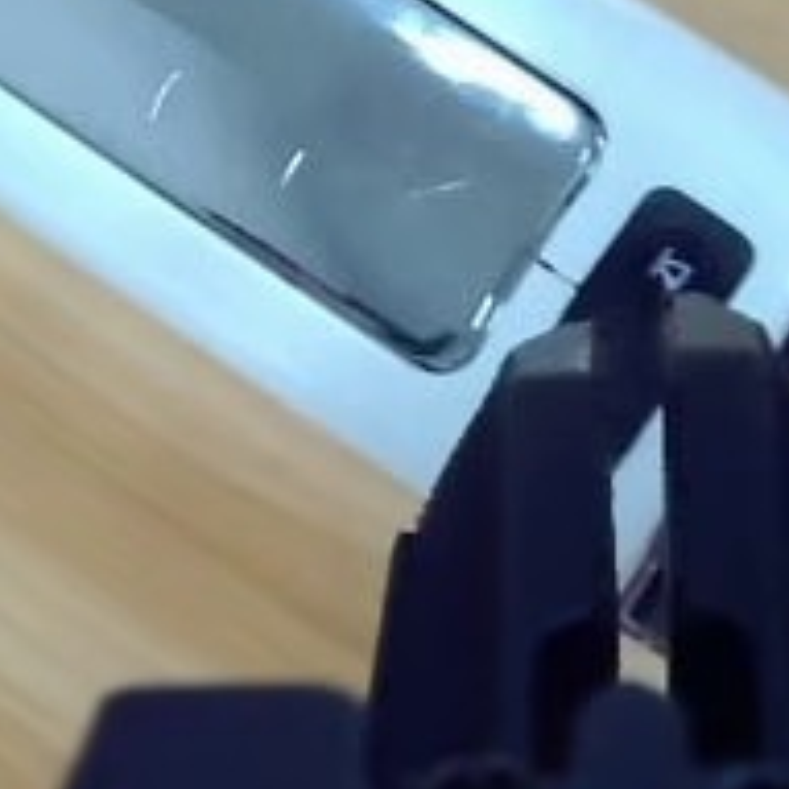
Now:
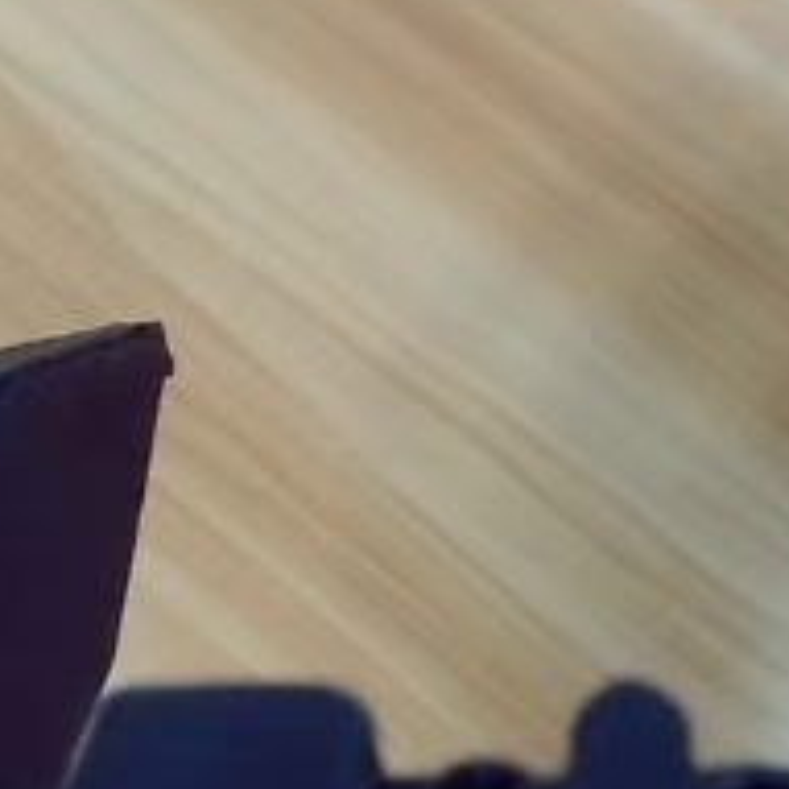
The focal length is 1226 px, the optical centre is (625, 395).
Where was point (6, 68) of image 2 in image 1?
[25, 708]
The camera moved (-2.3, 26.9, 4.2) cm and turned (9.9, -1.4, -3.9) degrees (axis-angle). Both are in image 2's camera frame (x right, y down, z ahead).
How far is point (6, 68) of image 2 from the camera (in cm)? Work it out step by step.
In image 1: (25, 708)
Lens distortion: small
Corrected for the turn = (25, 708) rotated by (-9.9, 1.4, 3.9) degrees = (0, 897)
Disparity in y = 897 − 68 = 829 px
Pixels from centre = 897 − 395 = 502 px
Depth = (focal length × move down − pixels from centre × move ahead) ÷ disparity = (1226 × 26.9 − 502 × 4.2) ÷ 829 = (32979.4 − 2108.4) ÷ 829 = 30871 ÷ 829 = 37.2 cm
